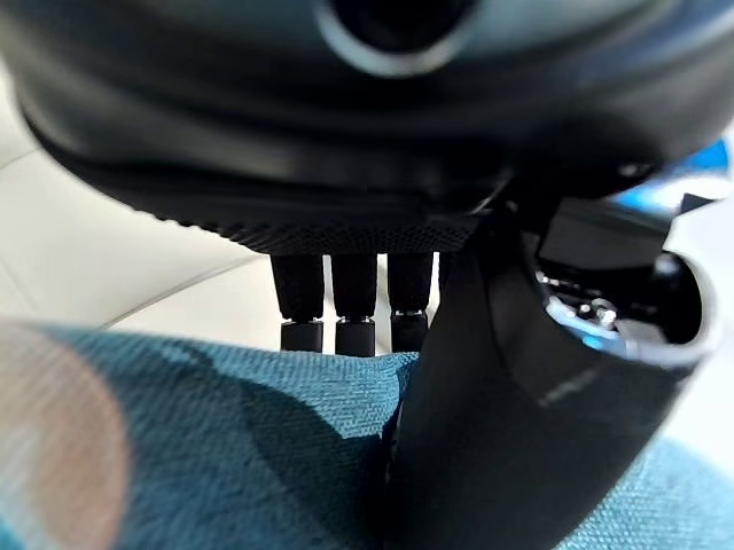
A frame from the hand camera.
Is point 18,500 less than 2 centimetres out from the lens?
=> No
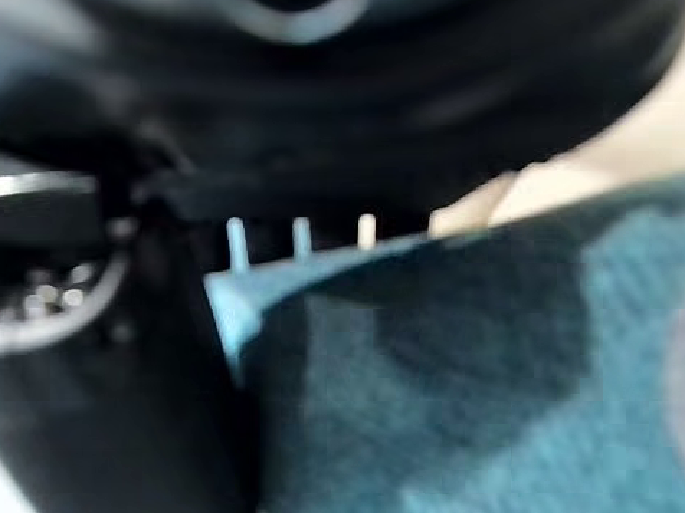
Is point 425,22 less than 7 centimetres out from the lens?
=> Yes
